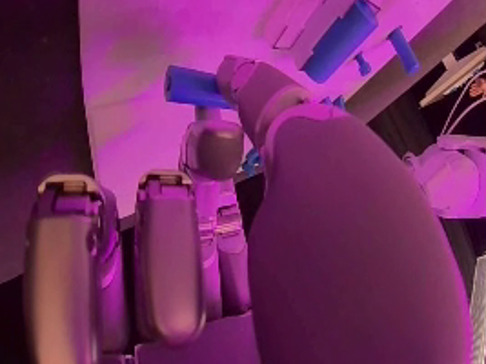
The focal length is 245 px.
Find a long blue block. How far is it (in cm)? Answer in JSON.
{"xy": [343, 39], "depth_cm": 15.3}
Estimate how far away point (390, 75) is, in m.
0.43
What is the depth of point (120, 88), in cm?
12.7
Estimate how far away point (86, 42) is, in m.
0.09
